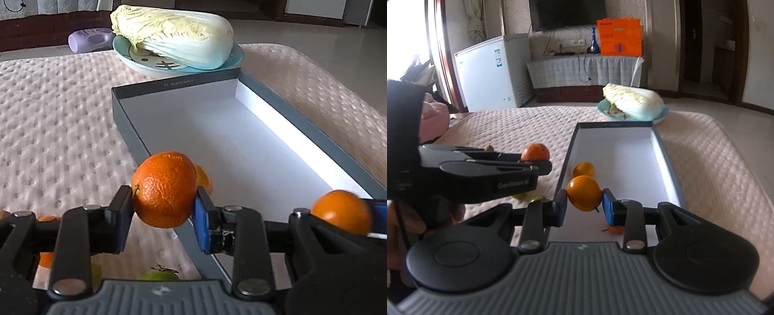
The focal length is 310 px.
Taking depth into account, what's the distance between the box at (310, 126) and the rough-skinned orange at (164, 190)? Give it in millimetres. Number only.
Answer: 227
depth check: point (311, 9) vs the box at (310, 126), which is farther
Answer: point (311, 9)
Where along the depth axis is the rough-skinned orange at (164, 190), counting from the camera? Give it in millimetres. Number only.
Answer: 139
Depth estimate for point (341, 102), please. Give it in millimetres. Number only.
Answer: 453
